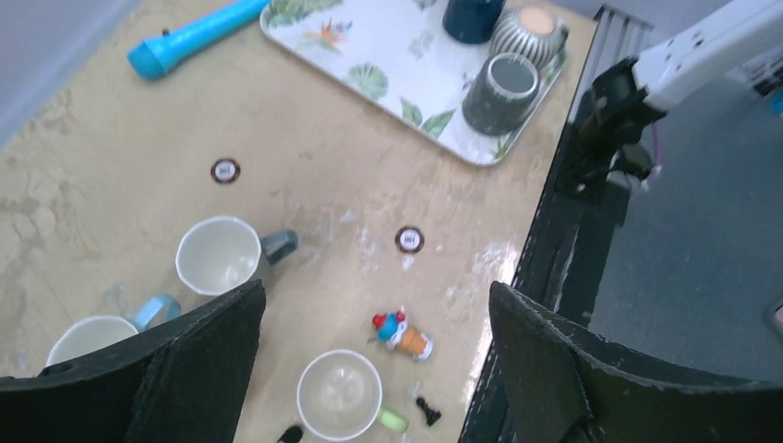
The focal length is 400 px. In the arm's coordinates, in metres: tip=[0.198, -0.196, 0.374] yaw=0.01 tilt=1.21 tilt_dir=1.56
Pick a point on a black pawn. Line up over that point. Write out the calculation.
Black pawn: at (433, 414)
Where the gripper would land: (369, 349)
Offset right in the picture ~ 0.076 m
Offset up in the picture ~ -0.073 m
Picture right, in the arm's axes = (cos(yaw), sin(yaw)) = (cos(0.01), sin(0.01)) = (1.000, 0.010)
Picture up, in the arm's axes = (-sin(yaw), cos(yaw)) = (-0.010, 1.000)
Move = offset right * picture right + offset up * picture up = 0.076 * (1.000, 0.010) + (-0.073) * (-0.010, 1.000) = (0.077, -0.072) m
Goal = tip + move = (0.198, -0.196) + (0.077, -0.072) = (0.275, -0.268) m
Distance to move = sqrt(0.077**2 + (-0.072)**2) = 0.105 m
Lined up before the move (within 0.02 m)? 0.105 >= 0.02, so no
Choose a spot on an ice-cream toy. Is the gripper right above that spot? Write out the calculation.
Ice-cream toy: at (403, 339)
Where the gripper would land: (369, 349)
Offset right in the picture ~ 0.040 m
Offset up in the picture ~ 0.010 m
Picture right, in the arm's axes = (cos(yaw), sin(yaw)) = (cos(0.01), sin(0.01)) = (1.000, 0.010)
Picture up, in the arm's axes = (-sin(yaw), cos(yaw)) = (-0.010, 1.000)
Move = offset right * picture right + offset up * picture up = 0.040 * (1.000, 0.010) + 0.010 * (-0.010, 1.000) = (0.040, 0.010) m
Goal = tip + move = (0.198, -0.196) + (0.040, 0.010) = (0.238, -0.186) m
Distance to move = sqrt(0.040**2 + 0.010**2) = 0.041 m
Lined up (within 0.02 m)? 0.041 >= 0.02, so no
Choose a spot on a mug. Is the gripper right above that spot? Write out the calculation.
Mug: at (226, 257)
Where the gripper would land: (369, 349)
Offset right in the picture ~ -0.153 m
Offset up in the picture ~ 0.084 m
Picture right, in the arm's axes = (cos(yaw), sin(yaw)) = (cos(0.01), sin(0.01)) = (1.000, 0.010)
Picture up, in the arm's axes = (-sin(yaw), cos(yaw)) = (-0.010, 1.000)
Move = offset right * picture right + offset up * picture up = -0.153 * (1.000, 0.010) + 0.084 * (-0.010, 1.000) = (-0.154, 0.082) m
Goal = tip + move = (0.198, -0.196) + (-0.154, 0.082) = (0.044, -0.114) m
Distance to move = sqrt((-0.154)**2 + 0.082**2) = 0.174 m
Lined up (within 0.02 m)? 0.174 >= 0.02, so no
